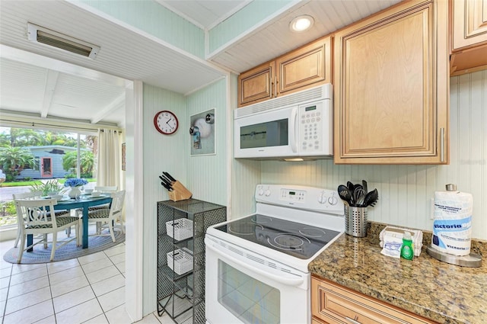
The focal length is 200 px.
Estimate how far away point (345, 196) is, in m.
1.313
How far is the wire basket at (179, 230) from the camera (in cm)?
179.7
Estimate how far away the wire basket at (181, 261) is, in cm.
178.5
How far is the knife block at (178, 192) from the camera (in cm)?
199.0
